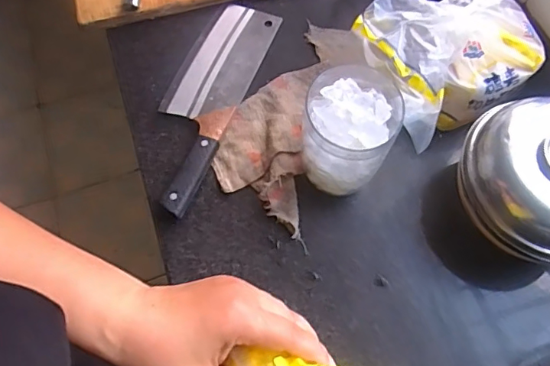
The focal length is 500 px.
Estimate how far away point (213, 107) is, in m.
0.575
